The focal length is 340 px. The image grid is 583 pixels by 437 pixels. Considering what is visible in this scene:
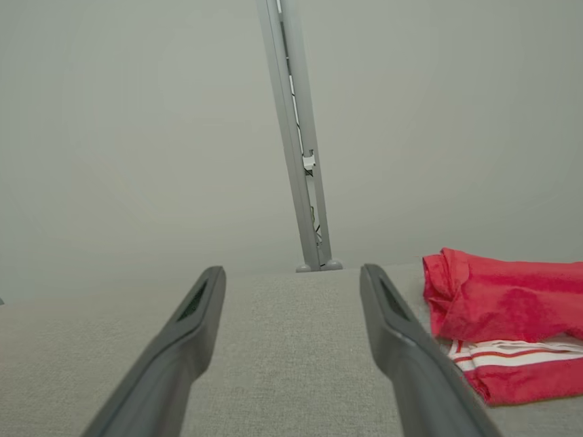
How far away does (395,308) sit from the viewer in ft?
0.301

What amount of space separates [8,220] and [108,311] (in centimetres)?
65.1

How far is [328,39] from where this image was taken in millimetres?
671

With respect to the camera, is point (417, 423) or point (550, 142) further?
point (550, 142)

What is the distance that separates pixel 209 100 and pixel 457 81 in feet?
1.631

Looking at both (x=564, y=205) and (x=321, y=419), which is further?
(x=564, y=205)

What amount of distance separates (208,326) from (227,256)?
0.751 m

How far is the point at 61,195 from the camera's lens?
2.787ft

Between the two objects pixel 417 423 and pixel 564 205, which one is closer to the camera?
pixel 417 423

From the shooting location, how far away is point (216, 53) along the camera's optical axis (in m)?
0.705

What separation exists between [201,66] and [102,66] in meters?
0.230

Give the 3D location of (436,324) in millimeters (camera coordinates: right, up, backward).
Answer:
(138, -100, -310)

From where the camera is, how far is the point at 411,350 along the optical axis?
0.253 feet

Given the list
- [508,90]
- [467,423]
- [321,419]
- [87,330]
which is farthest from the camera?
[508,90]

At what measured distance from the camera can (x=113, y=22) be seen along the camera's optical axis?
717mm

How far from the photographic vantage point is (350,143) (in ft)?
2.349

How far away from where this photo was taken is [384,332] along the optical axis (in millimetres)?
84

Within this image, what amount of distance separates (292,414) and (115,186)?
2.487ft

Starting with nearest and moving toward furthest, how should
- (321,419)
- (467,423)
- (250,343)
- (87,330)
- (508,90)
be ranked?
(467,423), (321,419), (250,343), (87,330), (508,90)

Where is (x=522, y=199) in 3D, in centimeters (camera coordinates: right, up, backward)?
(47.6, 3.8, -68.8)

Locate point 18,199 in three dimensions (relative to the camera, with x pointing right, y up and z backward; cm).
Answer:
(-72.6, 5.0, -87.3)

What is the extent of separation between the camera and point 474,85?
2.125ft

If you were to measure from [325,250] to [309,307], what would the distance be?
403 mm
